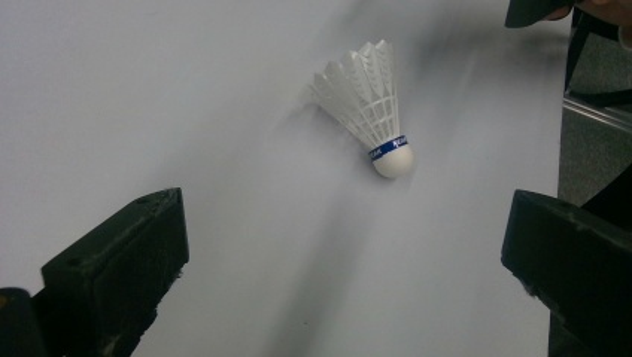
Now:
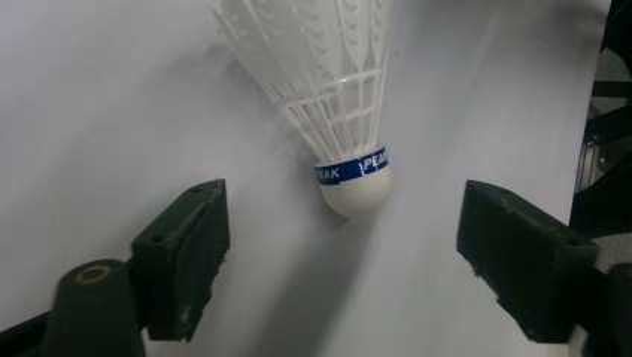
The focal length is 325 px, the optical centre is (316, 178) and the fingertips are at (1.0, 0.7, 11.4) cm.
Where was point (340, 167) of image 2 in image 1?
[381, 147]
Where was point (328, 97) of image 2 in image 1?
[368, 113]
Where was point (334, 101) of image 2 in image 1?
[371, 115]
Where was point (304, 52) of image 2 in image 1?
[354, 94]
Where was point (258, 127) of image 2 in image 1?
[335, 141]
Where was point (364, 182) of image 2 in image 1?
[395, 153]
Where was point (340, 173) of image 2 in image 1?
[381, 150]
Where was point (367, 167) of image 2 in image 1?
[395, 144]
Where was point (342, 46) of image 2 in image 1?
[370, 88]
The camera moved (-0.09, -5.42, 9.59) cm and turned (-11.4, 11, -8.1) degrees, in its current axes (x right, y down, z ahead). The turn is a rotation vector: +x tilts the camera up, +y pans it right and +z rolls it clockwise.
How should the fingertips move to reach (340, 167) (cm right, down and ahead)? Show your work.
Match in image 1: (381, 147)
Lens distortion: small
With the camera's turn undone = (381, 147) rotated by (11.4, -11, 8.1) degrees = (327, 86)
Disparity in y = 86 - 167 = -81 px
Pixels from centre = 86 - 178 = -92 px
Depth = (focal length * move down - pixels from centre * move ahead) / disparity = (325 * (-5.42) - (-92) * 9.59) / (-81) = (-1761.5 - (-882.28)) / (-81) = -879.22 / (-81) = 10.9 cm
Right of the camera = (x - centre x) * depth / focal length = (340 - 316) * 10.9 / 325 = 0.8 cm
Down from the camera = (y - centre y) * depth / focal length = (167 - 178) * 10.9 / 325 = -0.4 cm
Offset = (right, down, depth) - fingertips = (0.8, -0.4, 10.9) - (1.0, 0.7, 11.4) = (-0.2, -1.1, -0.5) cm
Would the fingertips close on that exact spot? maybe
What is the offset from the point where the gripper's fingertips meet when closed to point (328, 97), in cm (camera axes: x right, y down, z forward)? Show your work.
Match in image 1: (368, 113)
Lens distortion: small
With the camera's turn undone = (368, 113) rotated by (11.4, -11, 8.1) degrees = (320, 48)
Disparity in y = 48 - 97 = -49 px
Pixels from centre = 48 - 178 = -130 px
Depth = (focal length * move down - pixels from centre * move ahead) / disparity = (325 * (-5.42) - (-130) * 9.59) / (-49) = (-1761.5 - (-1246.7)) / (-49) = -514.8 / (-49) = 10.5 cm
Right of the camera = (x - centre x) * depth / focal length = (328 - 316) * 10.5 / 325 = 0.4 cm
Down from the camera = (y - centre y) * depth / focal length = (97 - 178) * 10.5 / 325 = -2.6 cm
Offset = (right, down, depth) - fingertips = (0.4, -2.6, 10.5) - (1.0, 0.7, 11.4) = (-0.6, -3.3, -0.9) cm
Would the fingertips close on that exact spot? no
